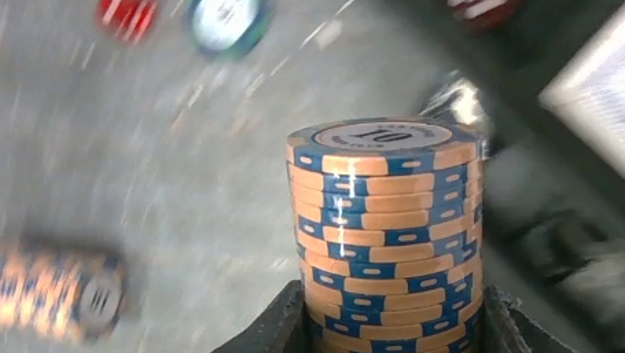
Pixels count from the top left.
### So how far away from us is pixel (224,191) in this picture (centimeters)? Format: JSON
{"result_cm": 30.0}

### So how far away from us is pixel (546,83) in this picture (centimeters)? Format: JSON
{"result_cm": 19.4}

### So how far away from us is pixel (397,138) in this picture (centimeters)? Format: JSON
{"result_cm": 11.9}

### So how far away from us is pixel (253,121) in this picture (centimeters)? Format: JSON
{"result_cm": 29.2}

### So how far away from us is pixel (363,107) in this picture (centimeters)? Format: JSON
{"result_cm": 27.3}

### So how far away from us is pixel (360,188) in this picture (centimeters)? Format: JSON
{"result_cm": 10.6}

